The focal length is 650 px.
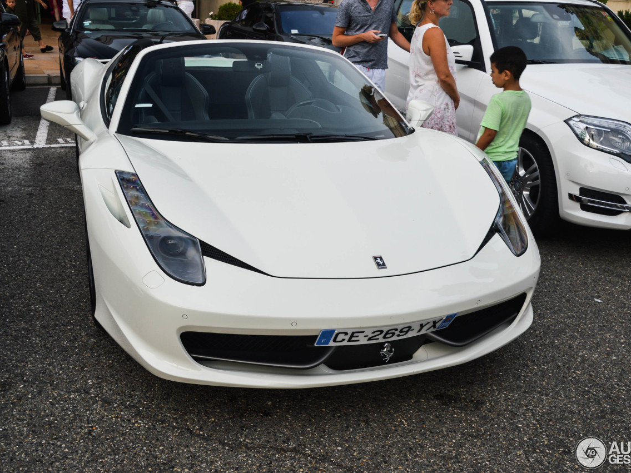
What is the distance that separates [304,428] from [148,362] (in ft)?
2.07

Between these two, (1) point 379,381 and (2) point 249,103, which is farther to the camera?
(2) point 249,103

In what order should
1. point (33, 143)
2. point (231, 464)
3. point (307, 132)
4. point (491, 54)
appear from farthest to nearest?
point (33, 143) → point (491, 54) → point (307, 132) → point (231, 464)

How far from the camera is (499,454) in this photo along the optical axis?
235 centimetres

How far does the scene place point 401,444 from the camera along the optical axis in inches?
93.6

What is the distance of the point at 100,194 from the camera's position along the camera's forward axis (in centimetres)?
262

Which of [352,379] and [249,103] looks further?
[249,103]

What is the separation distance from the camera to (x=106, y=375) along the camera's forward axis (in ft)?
8.78

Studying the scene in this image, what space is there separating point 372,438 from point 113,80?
2556mm

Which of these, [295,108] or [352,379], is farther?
[295,108]

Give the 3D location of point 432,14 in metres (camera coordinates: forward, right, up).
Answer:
(4.24, 0.76, 1.44)

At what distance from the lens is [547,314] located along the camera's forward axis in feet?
11.3

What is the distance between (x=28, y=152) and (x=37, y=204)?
65.8 inches

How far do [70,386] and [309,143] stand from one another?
1540mm

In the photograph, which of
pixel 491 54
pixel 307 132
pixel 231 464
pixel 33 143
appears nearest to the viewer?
pixel 231 464

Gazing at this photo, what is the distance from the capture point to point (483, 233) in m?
2.69

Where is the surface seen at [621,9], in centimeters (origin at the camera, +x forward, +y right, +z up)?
(2302, 1074, 797)

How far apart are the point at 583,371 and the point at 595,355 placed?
0.19 m

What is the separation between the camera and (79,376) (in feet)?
8.72

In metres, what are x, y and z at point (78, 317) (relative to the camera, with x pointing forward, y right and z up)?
(3.12, -1.15, -0.39)

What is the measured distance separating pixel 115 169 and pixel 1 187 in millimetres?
2814

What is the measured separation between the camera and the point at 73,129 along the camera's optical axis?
11.0 feet

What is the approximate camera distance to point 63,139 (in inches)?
262
